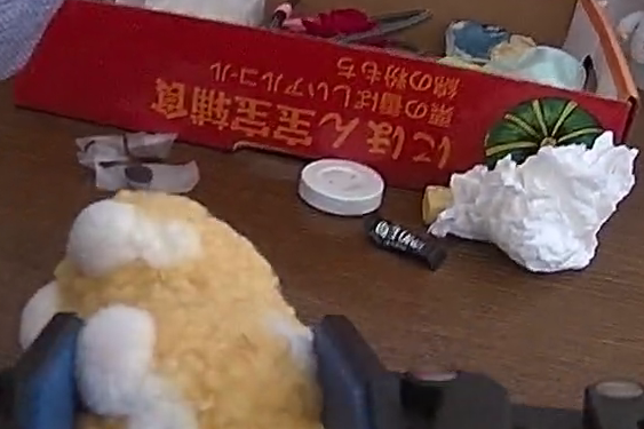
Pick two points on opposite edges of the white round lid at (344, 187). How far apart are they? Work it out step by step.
Physical size ≈ 4.0 cm
Edge pixels: (300, 182), (383, 192)
Apparent size = √((383 − 300)² + (192 − 182)²) = 84 px
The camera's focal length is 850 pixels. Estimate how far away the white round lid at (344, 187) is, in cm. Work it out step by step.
Distance from the camera = focal length × physical size / apparent size = 850 × 4.0 / 84 = 40.5 cm
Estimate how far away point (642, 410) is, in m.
0.08
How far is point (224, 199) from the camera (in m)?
0.40
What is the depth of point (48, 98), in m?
0.47
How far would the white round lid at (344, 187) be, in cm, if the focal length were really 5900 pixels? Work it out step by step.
Distance from the camera = focal length × physical size / apparent size = 5900 × 4.0 / 84 = 281.0 cm
